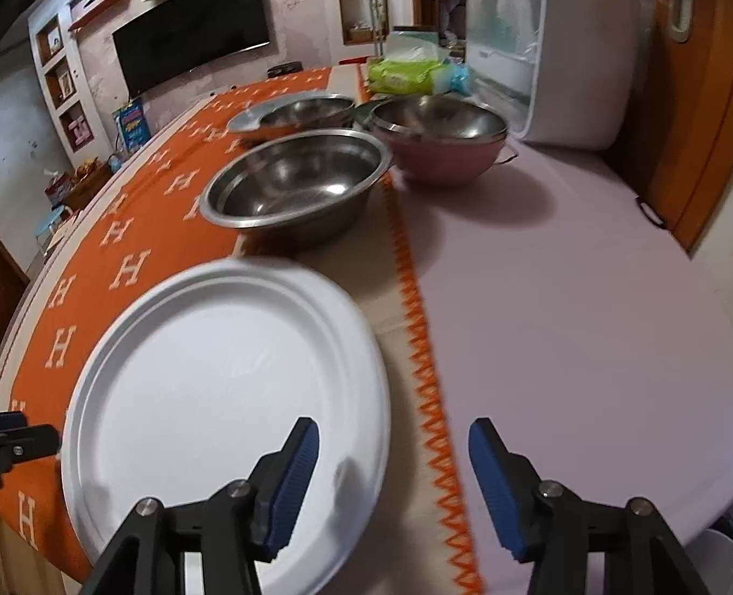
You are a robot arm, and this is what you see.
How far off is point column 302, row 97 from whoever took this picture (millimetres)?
506
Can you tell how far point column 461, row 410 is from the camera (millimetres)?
158
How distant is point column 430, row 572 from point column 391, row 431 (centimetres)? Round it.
7
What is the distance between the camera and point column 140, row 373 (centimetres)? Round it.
19
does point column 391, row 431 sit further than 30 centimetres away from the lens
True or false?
false
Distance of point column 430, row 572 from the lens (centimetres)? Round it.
11
